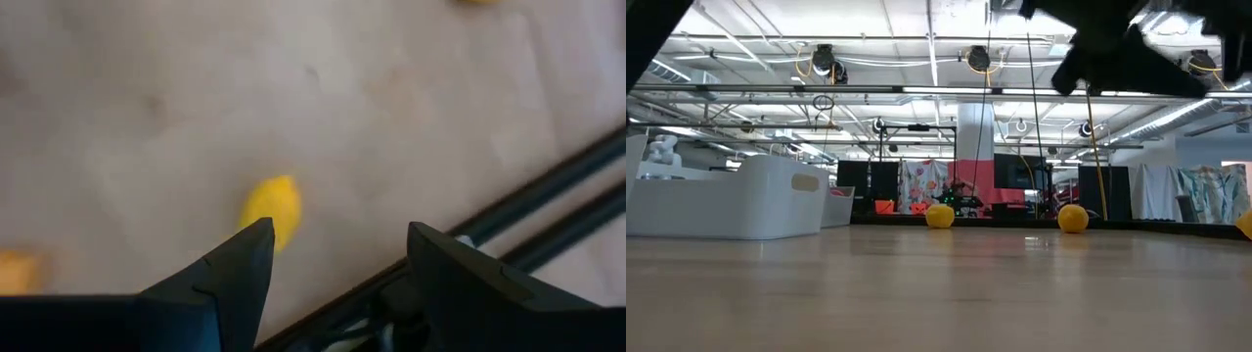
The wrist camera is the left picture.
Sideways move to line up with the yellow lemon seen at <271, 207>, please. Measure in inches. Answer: left 1.7in
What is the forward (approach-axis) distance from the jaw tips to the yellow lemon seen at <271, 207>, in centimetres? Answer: around 11.5cm
